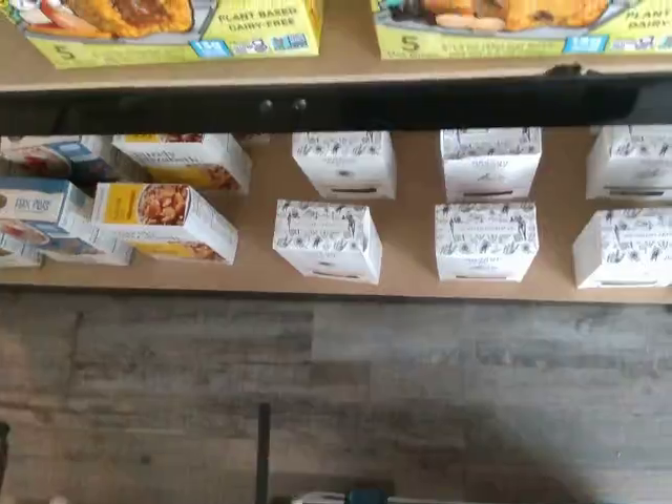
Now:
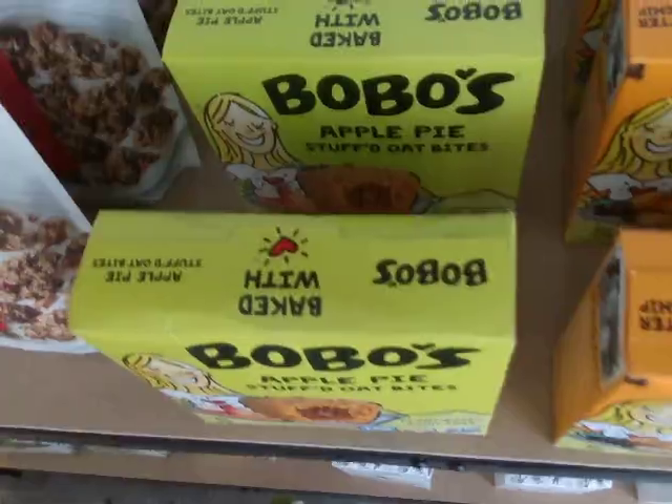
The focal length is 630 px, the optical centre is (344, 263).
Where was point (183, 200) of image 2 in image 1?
out of view
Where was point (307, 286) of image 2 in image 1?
out of view
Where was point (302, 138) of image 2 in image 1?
out of view
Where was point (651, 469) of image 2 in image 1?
[475, 79]
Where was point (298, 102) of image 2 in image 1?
out of view
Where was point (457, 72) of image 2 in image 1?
out of view
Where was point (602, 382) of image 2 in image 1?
out of view
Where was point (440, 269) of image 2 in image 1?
out of view
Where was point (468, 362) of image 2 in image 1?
out of view
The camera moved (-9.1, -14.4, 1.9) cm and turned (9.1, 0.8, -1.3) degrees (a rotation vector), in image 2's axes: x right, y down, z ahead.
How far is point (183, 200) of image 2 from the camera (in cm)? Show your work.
Same point in image 1: out of view, so can't triangulate
Depth by eye ≈ 41.3 cm
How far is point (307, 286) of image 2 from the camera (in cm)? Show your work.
Same point in image 1: out of view, so can't triangulate
Depth by eye ≈ 21.5 cm
